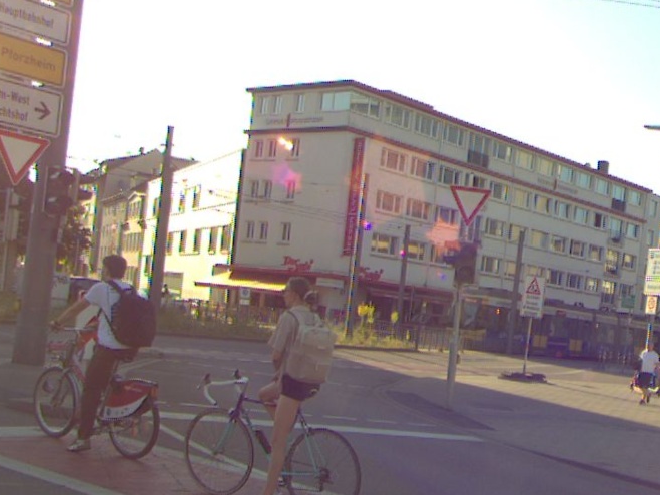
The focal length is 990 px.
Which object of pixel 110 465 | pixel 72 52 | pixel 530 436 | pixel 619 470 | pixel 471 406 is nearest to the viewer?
pixel 110 465

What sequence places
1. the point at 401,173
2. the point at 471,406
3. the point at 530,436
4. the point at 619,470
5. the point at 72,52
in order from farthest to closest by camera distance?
the point at 401,173
the point at 471,406
the point at 72,52
the point at 530,436
the point at 619,470

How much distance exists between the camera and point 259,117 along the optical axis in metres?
73.8

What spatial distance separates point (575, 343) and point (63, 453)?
53578 mm

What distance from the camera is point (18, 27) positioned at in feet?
51.2

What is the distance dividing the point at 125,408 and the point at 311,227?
59.0 metres

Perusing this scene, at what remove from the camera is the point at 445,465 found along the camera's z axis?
1136 centimetres

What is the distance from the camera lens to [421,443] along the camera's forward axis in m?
13.2

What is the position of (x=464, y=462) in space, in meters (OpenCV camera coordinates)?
(1.63, 2.51, 11.80)

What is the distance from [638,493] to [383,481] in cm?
321

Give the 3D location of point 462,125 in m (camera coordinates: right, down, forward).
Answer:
(9.99, -8.69, 73.98)

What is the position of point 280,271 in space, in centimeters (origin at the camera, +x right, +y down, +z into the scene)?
(-301, 159, 6760)

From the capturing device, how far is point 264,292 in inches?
2590

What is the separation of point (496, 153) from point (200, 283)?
24776 mm

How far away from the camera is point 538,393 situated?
25.8 meters

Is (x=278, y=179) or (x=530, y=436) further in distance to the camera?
(x=278, y=179)

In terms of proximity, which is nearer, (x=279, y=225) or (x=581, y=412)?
(x=581, y=412)

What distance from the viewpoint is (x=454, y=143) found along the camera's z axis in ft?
244

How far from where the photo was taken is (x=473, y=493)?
9.55 meters

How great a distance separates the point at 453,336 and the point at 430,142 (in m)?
22.7

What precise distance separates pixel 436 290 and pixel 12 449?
64.9 m

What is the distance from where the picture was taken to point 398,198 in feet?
232

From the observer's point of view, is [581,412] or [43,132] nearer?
[43,132]
